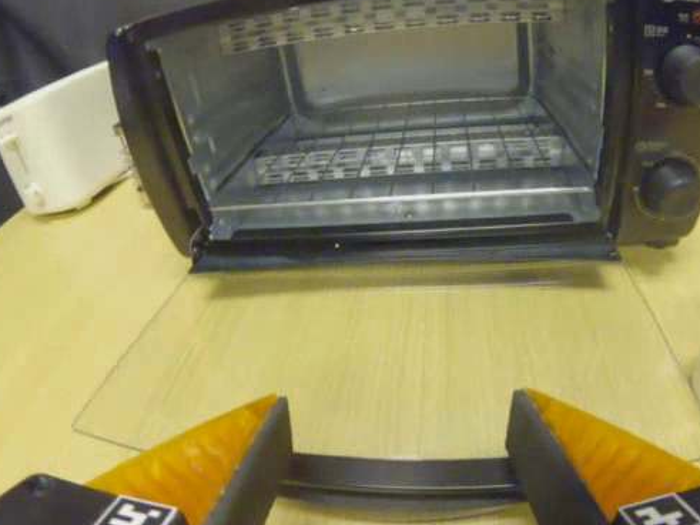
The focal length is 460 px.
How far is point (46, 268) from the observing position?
38.1 cm

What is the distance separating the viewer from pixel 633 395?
18.0 centimetres

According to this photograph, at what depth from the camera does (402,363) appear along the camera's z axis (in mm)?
227

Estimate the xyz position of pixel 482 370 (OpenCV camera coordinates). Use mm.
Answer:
(64, 62, 214)

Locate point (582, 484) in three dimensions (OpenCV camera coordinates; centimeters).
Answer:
(5.1, 6.2, 8.5)

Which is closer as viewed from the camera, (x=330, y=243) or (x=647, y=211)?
(x=647, y=211)

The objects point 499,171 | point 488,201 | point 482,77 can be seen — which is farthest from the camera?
point 482,77

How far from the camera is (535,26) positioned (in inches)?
12.60

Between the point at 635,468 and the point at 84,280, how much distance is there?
0.401m

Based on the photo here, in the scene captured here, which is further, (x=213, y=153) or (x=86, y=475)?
(x=213, y=153)

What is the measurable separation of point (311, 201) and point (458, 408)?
17.9 centimetres

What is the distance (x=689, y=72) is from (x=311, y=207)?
0.243 m

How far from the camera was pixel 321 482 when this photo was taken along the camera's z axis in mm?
138

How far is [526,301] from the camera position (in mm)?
244

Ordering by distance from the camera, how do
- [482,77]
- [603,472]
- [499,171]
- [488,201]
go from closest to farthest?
[603,472] < [488,201] < [499,171] < [482,77]

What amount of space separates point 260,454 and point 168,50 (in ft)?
0.813

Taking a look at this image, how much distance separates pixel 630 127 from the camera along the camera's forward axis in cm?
19.3

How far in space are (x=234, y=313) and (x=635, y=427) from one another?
0.234 metres

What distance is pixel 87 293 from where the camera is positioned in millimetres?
333

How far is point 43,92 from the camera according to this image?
390mm

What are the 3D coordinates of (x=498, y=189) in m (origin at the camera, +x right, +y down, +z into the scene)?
(0.097, -0.055, 0.288)

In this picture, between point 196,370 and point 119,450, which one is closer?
point 119,450

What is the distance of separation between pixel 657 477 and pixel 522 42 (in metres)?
0.401
